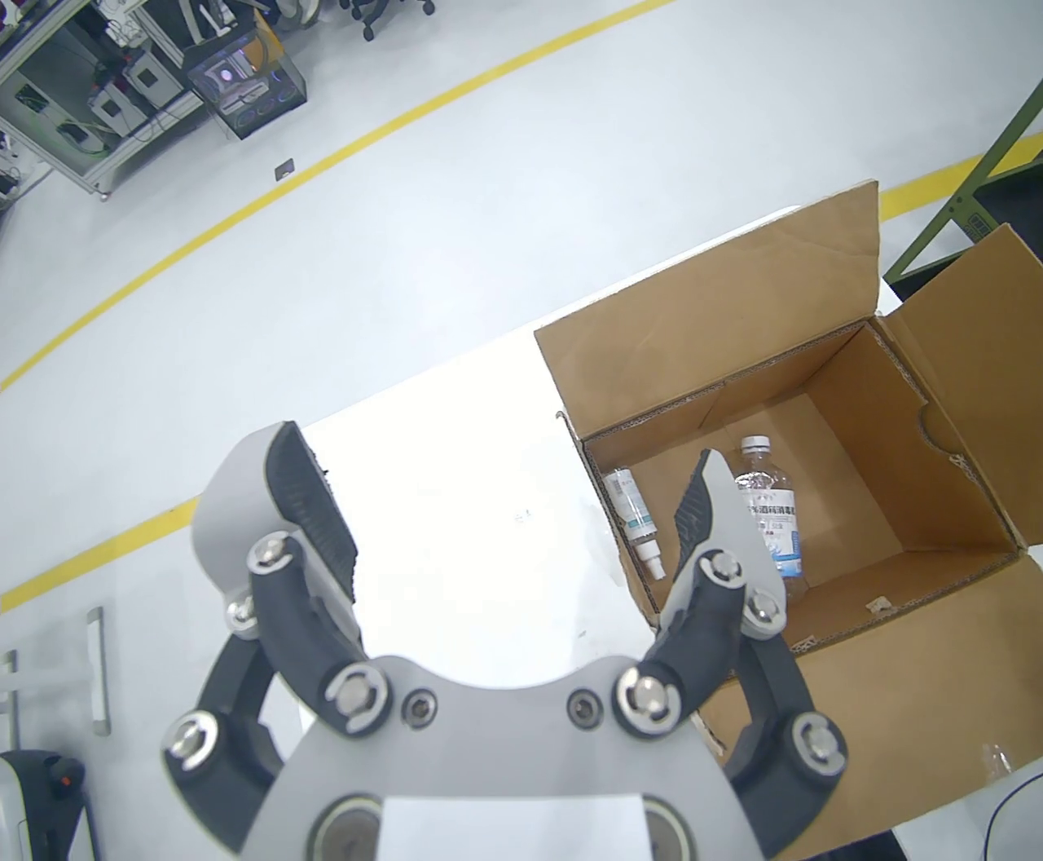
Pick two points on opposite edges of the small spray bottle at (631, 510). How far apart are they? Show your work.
Physical size ≈ 13.8 cm
Opposite edges: (613, 470), (662, 579)
Size in pixels = sqrt((662 - 613)^2 + (579 - 470)^2) = 120 px
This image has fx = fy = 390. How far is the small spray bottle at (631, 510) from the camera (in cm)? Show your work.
Distance = focal length * physical size / size in pixels = 390 * 13.8 / 120 = 44.9 cm
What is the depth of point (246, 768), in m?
0.062
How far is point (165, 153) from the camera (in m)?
2.316
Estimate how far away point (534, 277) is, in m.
1.377
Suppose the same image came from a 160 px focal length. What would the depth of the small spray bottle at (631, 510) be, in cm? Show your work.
Distance = focal length * physical size / size in pixels = 160 * 13.8 / 120 = 18.4 cm
